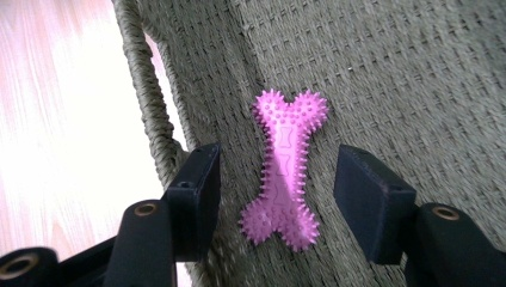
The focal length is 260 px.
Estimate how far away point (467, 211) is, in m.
0.191
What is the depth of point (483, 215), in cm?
18.9
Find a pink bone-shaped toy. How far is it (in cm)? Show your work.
Position in the image: (284, 168)
Edge pixels: (279, 232), (288, 102)
Span in pixels = √((288 - 279)² + (232 - 102)²) = 130 px
Real span ≈ 9.5 cm
Depth = focal length · real span / span in pixels = 260 · 9.5 / 130 = 19.0 cm
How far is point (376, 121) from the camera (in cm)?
21.0
